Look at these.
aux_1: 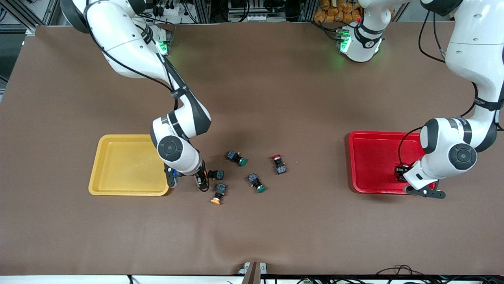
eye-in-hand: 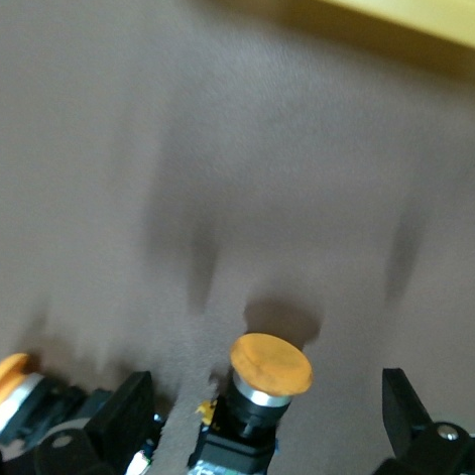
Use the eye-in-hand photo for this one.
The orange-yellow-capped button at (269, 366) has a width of 0.026 m.
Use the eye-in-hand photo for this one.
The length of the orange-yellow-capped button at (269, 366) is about 0.037 m.
